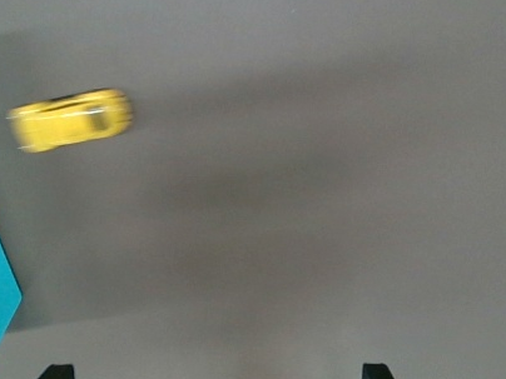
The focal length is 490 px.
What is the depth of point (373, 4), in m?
0.441
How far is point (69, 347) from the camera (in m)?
0.603
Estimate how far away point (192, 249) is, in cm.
54.5
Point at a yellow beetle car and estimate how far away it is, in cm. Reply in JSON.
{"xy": [98, 114], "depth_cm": 48.0}
